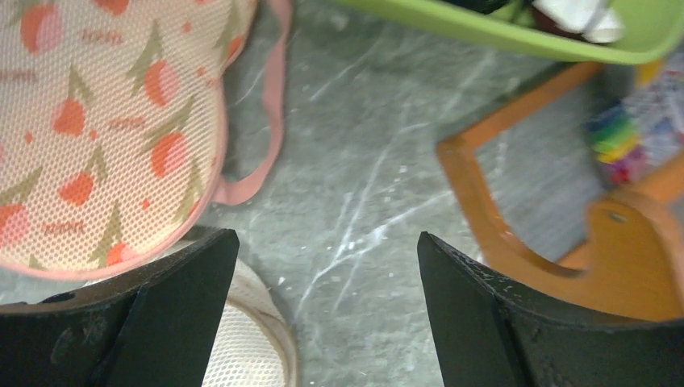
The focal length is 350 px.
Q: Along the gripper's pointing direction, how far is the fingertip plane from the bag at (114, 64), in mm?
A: 119 mm
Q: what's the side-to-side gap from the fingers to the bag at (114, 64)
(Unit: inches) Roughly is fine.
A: Left by 5 in
